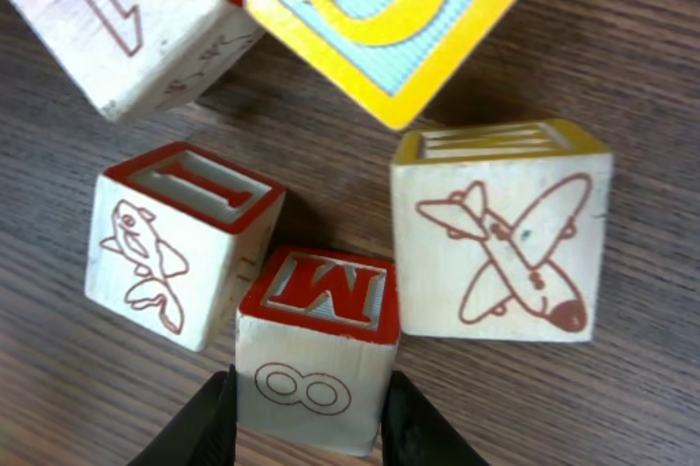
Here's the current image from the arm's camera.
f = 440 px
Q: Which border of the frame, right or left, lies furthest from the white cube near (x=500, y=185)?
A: left
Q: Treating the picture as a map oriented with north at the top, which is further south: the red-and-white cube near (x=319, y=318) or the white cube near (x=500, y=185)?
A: the red-and-white cube
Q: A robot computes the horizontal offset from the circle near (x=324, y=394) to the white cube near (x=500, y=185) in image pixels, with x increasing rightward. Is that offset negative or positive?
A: positive
